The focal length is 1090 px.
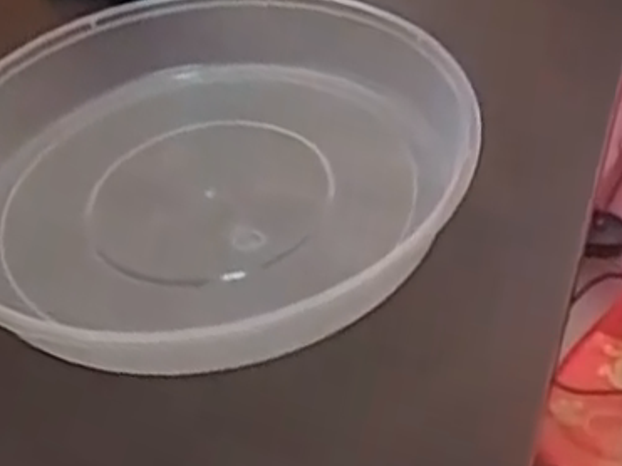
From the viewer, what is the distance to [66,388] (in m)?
0.41

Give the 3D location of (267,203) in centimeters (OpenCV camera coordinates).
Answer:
(-1.9, -1.3, 48.5)

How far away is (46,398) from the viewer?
413 millimetres

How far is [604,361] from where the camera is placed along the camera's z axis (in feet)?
2.61

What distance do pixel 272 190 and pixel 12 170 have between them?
4.46 inches

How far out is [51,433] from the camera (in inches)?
15.78

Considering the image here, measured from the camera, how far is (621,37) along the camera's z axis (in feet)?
2.58

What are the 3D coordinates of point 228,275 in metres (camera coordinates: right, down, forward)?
(-0.034, 0.018, 0.456)

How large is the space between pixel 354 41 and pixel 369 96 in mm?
30

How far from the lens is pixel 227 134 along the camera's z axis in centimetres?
52.2

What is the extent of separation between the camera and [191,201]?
1.607 ft

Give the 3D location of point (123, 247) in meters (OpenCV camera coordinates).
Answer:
(-0.079, 0.006, 0.468)

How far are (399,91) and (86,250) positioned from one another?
0.17 m

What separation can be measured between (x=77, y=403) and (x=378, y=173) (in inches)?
6.78

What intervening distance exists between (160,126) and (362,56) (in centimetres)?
10.5

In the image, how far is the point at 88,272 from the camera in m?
0.46

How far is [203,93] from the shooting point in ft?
1.80

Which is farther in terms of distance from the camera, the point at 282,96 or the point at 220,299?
the point at 282,96

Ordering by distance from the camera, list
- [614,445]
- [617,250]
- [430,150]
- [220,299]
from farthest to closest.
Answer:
[617,250], [614,445], [430,150], [220,299]

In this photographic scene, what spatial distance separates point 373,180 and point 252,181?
0.06 meters

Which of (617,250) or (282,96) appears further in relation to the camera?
(617,250)

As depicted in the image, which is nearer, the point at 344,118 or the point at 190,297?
the point at 190,297

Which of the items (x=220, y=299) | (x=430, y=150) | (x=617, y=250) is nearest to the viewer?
(x=220, y=299)
